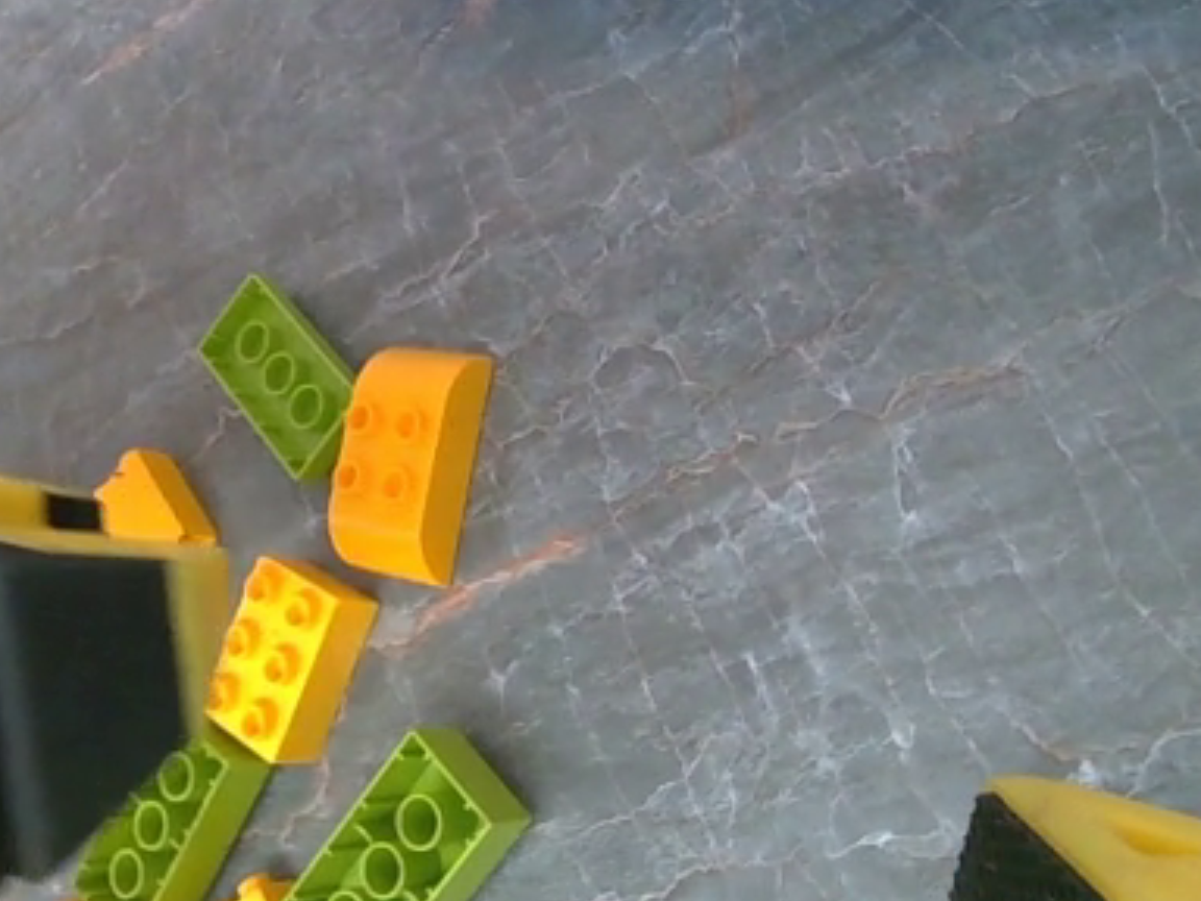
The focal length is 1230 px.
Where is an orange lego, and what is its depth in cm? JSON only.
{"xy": [414, 408], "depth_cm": 32.1}
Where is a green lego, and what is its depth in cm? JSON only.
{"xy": [276, 367], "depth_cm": 36.9}
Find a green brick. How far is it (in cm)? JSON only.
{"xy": [436, 821], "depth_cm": 30.2}
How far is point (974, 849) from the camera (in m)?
0.09
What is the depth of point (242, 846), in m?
0.35
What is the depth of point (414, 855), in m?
0.29
